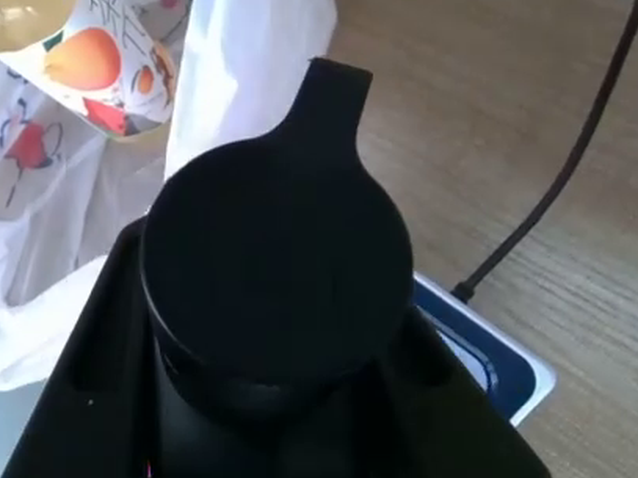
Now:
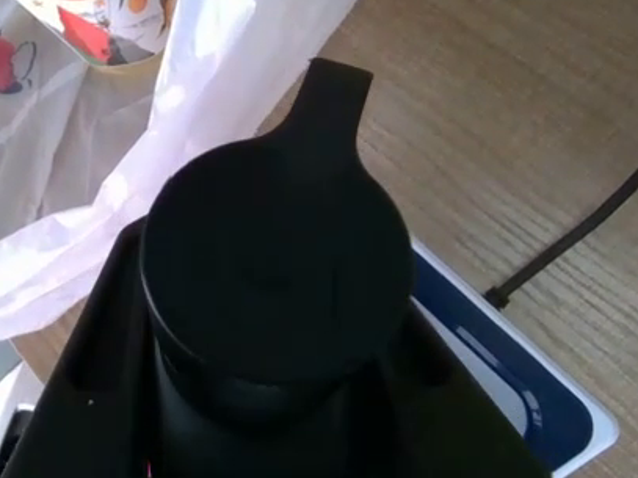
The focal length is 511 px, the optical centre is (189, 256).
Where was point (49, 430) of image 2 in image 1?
on the gripper
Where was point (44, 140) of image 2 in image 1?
[75, 203]
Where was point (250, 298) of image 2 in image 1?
on the gripper
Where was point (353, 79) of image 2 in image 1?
on the gripper
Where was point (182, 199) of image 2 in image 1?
on the gripper
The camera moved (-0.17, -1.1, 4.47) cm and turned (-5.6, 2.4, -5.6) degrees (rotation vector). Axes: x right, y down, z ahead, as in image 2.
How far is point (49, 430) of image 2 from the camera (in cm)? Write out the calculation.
Match in image 1: it moves with the camera, so can't triangulate
Depth by eye: about 7.5 cm
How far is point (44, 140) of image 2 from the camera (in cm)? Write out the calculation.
Match in image 1: (75, 203)
Lens distortion: small
With the camera's turn undone = (75, 203) rotated by (5.6, -2.4, 5.6) degrees = (59, 139)
Parallax in x = 59 - 44 = 15 px
Pixels from centre = 59 - 189 = -130 px
Depth = (focal length * move right - pixels from centre * move ahead) / parallax = (511 * (-0.17) - (-130) * 4.47) / 15 = (-86.87 - (-581.1)) / 15 = 494.23 / 15 = 32.9 cm
